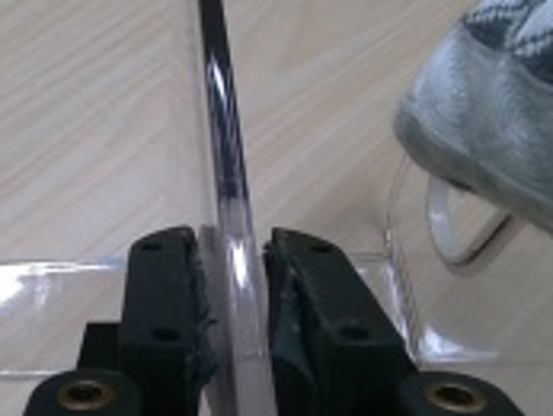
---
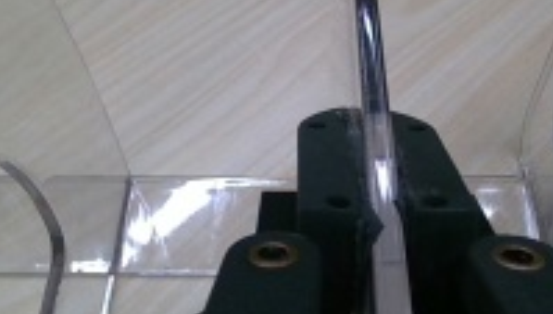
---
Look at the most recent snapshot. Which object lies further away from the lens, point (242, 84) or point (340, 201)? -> point (242, 84)
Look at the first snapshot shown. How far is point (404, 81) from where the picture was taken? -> around 30 centimeters
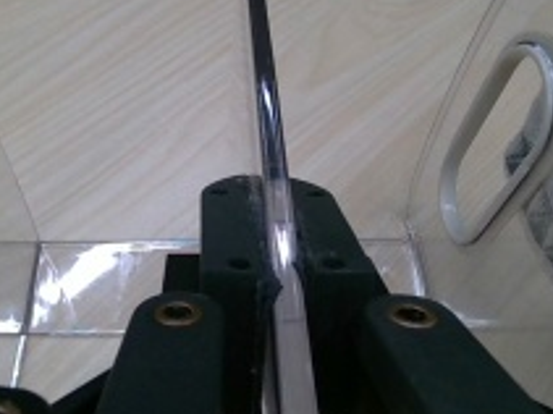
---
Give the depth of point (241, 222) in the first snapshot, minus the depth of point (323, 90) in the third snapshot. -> -21 centimeters
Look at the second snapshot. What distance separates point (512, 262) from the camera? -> around 8 centimeters
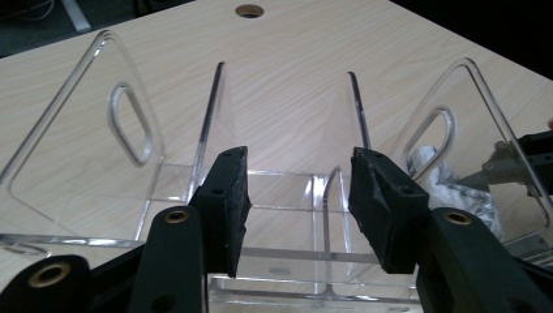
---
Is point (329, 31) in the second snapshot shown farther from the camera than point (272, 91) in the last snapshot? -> no
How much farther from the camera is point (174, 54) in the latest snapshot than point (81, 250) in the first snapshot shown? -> 17 centimeters
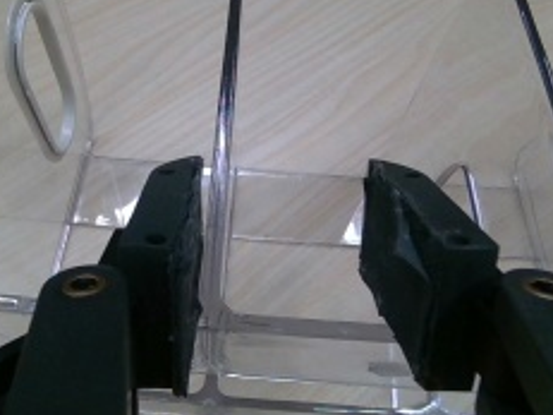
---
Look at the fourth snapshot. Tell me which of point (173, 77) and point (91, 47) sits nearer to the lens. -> point (91, 47)
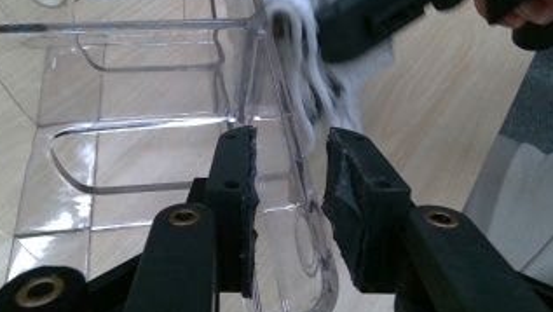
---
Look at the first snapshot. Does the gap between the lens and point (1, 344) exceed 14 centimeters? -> yes
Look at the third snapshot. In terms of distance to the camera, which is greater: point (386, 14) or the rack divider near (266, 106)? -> point (386, 14)
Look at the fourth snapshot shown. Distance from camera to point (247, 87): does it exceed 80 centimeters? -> no
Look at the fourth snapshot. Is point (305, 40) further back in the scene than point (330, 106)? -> yes
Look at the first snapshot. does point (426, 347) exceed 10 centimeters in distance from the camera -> yes
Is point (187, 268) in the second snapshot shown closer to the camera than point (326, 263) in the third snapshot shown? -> no
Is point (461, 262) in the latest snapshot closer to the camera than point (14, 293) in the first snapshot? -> yes
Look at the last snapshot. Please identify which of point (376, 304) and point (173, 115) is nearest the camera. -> point (376, 304)
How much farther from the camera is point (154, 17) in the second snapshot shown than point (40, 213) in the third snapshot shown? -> 6 centimeters
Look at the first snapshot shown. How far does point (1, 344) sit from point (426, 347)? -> around 14 centimeters
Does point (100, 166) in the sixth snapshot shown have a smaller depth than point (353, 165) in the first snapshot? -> yes
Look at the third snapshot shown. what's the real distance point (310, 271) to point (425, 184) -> around 18 centimeters
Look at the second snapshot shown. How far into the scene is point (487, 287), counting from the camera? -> around 7 centimeters
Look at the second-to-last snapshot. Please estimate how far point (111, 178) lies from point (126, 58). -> around 10 centimeters
